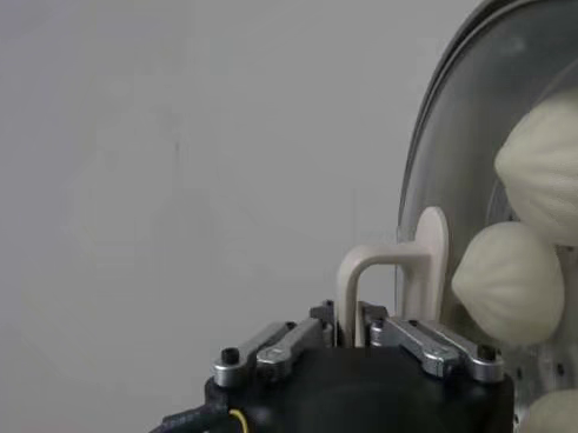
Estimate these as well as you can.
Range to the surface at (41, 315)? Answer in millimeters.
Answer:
about 514 millimeters
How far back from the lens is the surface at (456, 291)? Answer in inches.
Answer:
about 9.6 inches
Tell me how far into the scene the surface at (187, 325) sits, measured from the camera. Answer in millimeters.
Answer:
about 501 millimeters
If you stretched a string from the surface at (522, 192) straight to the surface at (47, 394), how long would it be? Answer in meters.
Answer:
about 0.595 meters
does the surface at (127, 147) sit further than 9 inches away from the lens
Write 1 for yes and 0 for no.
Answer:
1
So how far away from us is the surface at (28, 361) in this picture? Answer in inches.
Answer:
about 20.5 inches
